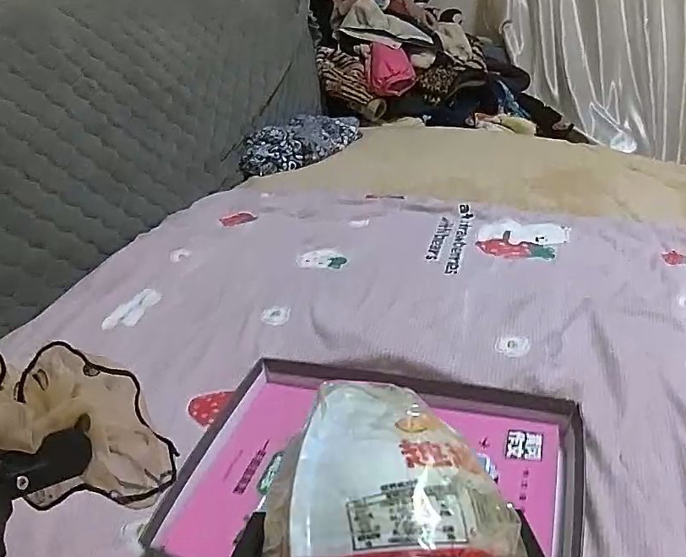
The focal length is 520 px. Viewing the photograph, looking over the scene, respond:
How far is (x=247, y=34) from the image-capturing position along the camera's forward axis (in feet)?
4.410

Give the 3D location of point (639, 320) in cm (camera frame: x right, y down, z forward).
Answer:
(34.6, 3.6, 53.8)

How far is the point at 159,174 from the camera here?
104.3 centimetres

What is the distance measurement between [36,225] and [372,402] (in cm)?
85.7

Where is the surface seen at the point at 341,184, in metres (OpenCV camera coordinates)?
(-0.005, -0.201, 1.092)

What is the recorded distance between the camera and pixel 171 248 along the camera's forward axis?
80.9 centimetres

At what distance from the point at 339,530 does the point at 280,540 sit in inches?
0.45

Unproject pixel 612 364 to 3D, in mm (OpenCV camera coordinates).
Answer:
(272, 78, 471)

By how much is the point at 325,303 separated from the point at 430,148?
0.859 metres

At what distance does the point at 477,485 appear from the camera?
80 mm

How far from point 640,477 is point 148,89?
1.098m

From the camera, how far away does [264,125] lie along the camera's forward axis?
1398 millimetres

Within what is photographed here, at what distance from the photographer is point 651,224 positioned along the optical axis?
811 mm

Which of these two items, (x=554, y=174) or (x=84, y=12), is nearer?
(x=84, y=12)

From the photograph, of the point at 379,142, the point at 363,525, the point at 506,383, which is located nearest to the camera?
the point at 363,525

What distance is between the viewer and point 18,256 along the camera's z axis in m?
0.727

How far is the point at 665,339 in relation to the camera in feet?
1.655

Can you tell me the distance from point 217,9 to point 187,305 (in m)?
0.978

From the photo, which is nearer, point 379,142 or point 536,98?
point 379,142

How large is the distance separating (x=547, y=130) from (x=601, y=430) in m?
1.820

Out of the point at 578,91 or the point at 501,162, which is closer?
the point at 501,162

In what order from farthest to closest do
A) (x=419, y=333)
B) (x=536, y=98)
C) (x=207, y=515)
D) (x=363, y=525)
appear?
(x=536, y=98), (x=419, y=333), (x=207, y=515), (x=363, y=525)

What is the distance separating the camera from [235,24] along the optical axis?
1.303m
